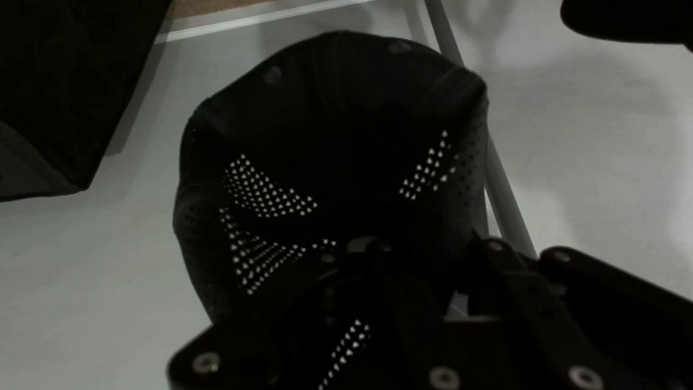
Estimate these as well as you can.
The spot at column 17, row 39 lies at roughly 57.9 cm from the camera.
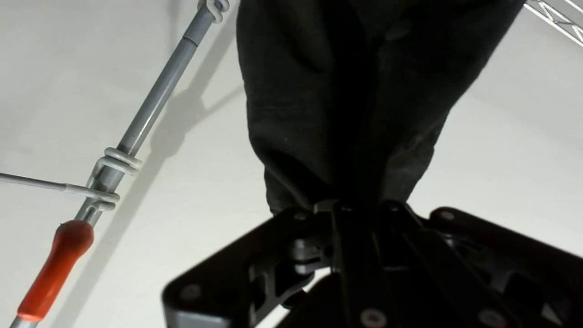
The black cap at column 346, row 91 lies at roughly 16.0 cm from the camera.
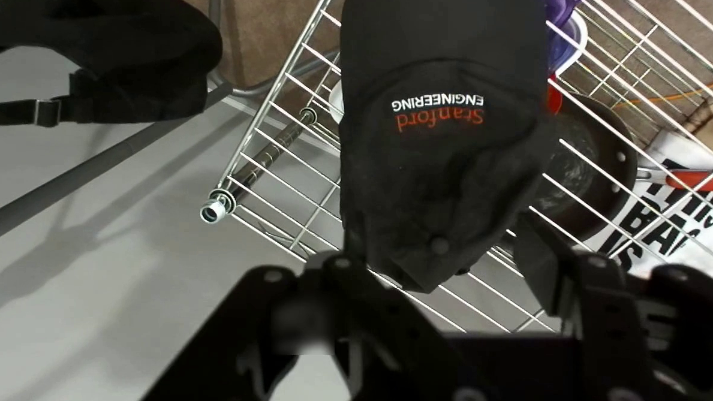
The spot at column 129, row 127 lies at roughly 104.1 cm from the camera.
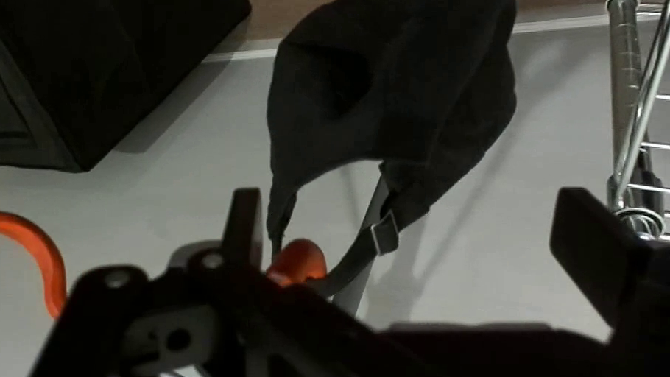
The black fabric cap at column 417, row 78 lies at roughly 26.0 cm from the camera.
